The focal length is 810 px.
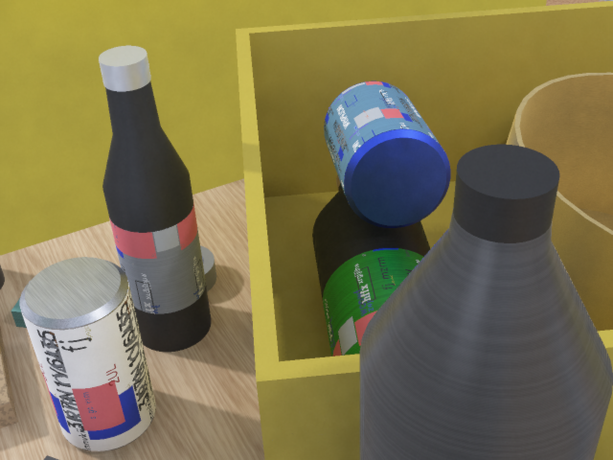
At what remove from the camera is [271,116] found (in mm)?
726

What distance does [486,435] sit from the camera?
253mm

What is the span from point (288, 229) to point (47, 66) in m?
0.398

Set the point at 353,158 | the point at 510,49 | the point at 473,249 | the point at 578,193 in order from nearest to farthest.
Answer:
the point at 473,249
the point at 353,158
the point at 578,193
the point at 510,49

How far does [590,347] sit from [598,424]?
0.084 feet

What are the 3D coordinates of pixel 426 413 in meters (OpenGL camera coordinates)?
(0.038, -0.059, -0.260)

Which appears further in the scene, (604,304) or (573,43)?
(573,43)

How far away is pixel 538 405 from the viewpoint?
0.827ft

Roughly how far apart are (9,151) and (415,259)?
0.605 m

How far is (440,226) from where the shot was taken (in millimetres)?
730

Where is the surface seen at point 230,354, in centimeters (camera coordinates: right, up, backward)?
(-5.8, -9.4, -61.8)

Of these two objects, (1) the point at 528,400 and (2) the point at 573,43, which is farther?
(2) the point at 573,43

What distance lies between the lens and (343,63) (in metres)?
0.702

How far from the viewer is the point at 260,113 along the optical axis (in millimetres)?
724

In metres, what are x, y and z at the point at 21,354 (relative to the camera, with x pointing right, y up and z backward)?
(-0.220, -0.096, -0.626)

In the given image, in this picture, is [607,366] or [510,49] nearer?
[607,366]

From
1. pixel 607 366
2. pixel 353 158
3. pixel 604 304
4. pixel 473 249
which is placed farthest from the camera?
pixel 353 158

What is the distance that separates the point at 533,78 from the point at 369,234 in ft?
0.843

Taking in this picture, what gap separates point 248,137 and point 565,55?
33.4 centimetres

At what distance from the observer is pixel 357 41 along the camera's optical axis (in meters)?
0.691

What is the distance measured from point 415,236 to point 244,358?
15.8 centimetres

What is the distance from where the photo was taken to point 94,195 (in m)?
1.060

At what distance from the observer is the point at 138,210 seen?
54.1 cm
